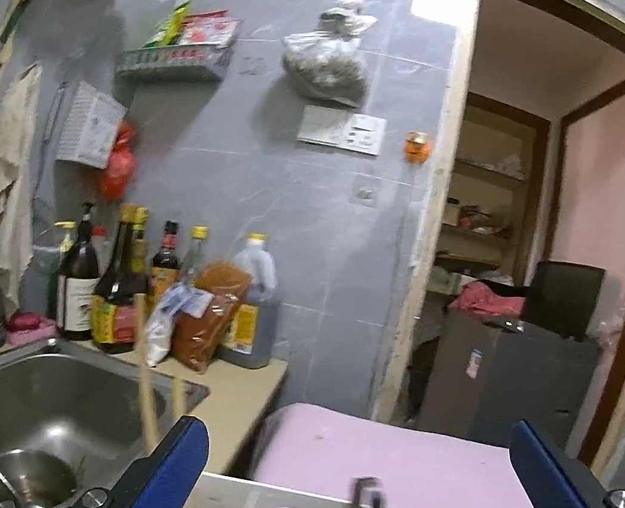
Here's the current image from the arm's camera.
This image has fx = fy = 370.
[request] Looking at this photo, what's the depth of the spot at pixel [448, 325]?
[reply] 1.50 m
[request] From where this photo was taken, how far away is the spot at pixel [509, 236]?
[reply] 1.95 m
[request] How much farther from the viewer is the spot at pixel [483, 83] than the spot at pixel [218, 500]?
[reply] 1.72 m
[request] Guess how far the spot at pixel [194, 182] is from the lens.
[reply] 0.80 m
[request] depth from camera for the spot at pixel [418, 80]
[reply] 0.74 m
